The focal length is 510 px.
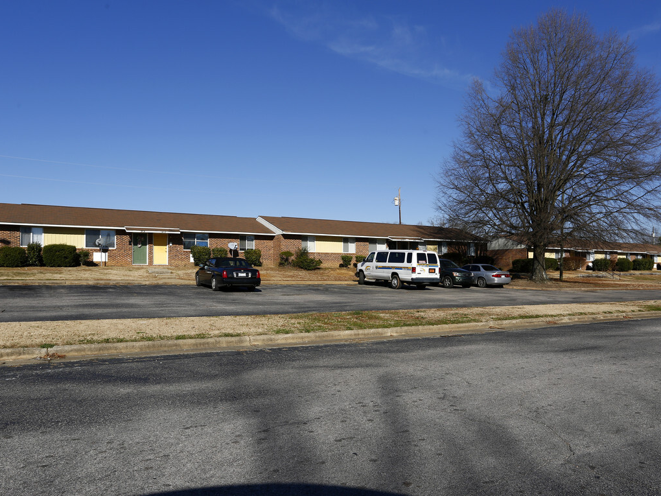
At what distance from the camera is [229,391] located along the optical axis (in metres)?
6.40

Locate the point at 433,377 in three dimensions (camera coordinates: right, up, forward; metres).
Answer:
(1.49, -1.87, 7.32)

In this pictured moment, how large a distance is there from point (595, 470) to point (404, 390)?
271 centimetres

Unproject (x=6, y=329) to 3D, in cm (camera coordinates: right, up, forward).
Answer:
(-627, -158, 990)

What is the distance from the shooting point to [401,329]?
11.9 metres

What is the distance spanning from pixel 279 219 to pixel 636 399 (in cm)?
3826

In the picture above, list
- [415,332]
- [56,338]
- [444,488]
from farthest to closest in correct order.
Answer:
[415,332], [56,338], [444,488]

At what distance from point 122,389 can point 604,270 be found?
58.4m

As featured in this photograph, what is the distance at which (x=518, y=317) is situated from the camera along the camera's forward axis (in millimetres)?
14411

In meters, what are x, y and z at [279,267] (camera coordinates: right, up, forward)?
(-3.79, -1.46, 37.89)

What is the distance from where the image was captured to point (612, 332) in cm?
1244

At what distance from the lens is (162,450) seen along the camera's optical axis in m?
4.44

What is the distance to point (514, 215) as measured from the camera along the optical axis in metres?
34.2

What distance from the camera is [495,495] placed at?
146 inches

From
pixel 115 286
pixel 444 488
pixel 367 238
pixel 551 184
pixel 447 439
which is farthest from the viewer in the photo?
pixel 367 238

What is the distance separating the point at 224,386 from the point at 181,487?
9.41ft

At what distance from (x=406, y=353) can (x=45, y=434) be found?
6.07m

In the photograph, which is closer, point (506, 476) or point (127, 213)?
point (506, 476)

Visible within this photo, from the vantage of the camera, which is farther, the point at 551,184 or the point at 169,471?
the point at 551,184

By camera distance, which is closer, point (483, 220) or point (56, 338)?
point (56, 338)

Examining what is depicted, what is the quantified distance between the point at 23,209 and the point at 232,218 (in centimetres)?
1494

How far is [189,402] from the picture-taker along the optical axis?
5.88 m

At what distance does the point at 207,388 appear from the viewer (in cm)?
654
